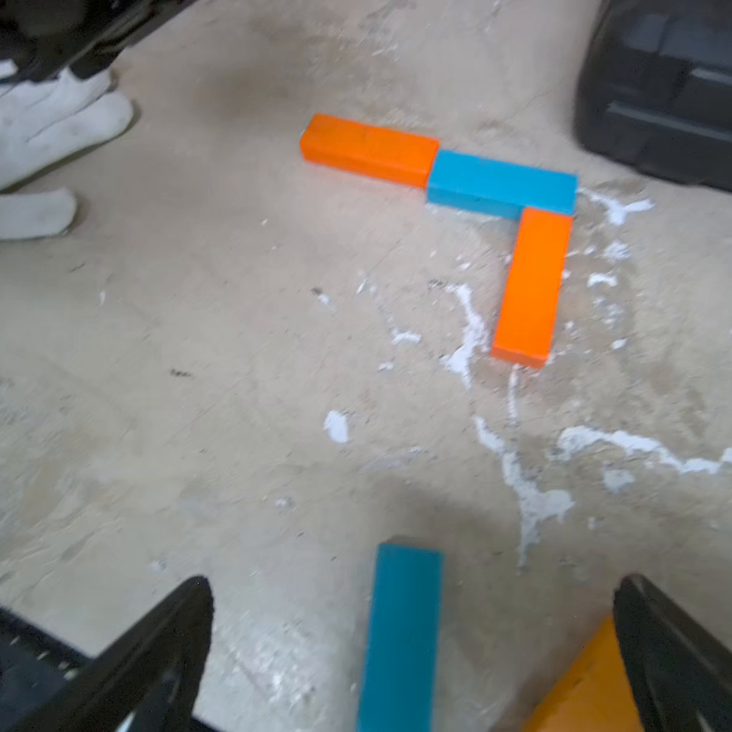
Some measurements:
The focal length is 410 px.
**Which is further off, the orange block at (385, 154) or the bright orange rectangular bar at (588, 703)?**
The orange block is the farther one.

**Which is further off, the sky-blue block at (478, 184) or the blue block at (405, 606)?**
The sky-blue block is the farther one.

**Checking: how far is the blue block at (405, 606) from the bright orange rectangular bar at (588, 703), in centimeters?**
I'd say 7.7 cm.

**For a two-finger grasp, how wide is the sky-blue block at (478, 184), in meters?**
0.032 m or so.

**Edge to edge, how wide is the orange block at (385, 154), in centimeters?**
3.1 cm wide.

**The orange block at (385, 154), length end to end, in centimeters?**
9.0 cm or so.

